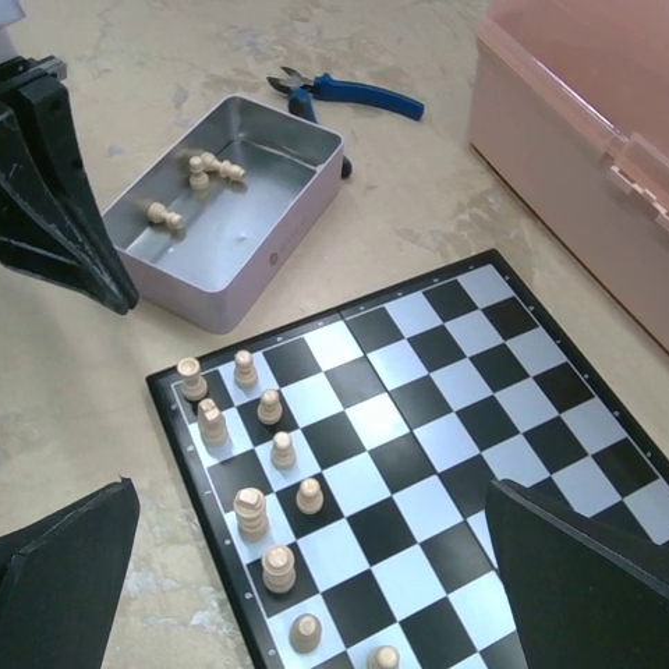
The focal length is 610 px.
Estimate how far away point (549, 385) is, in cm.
41.3
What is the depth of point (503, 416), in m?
0.399
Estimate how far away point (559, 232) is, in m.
0.498
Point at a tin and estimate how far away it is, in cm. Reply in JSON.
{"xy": [264, 244], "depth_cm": 43.2}
